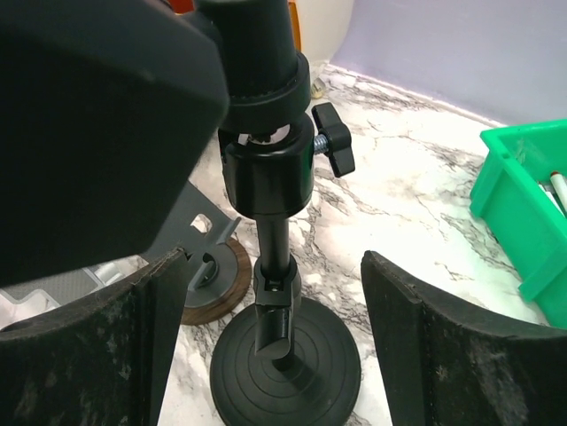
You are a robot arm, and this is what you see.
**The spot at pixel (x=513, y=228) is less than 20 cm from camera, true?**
No.

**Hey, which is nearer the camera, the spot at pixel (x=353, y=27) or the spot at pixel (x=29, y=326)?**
The spot at pixel (x=29, y=326).

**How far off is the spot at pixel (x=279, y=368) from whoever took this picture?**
24.5 cm.

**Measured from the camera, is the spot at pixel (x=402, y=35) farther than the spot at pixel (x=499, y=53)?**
Yes.

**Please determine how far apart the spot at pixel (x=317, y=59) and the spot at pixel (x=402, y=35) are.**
16.8 cm.

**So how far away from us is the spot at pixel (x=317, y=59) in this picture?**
36.8 cm.

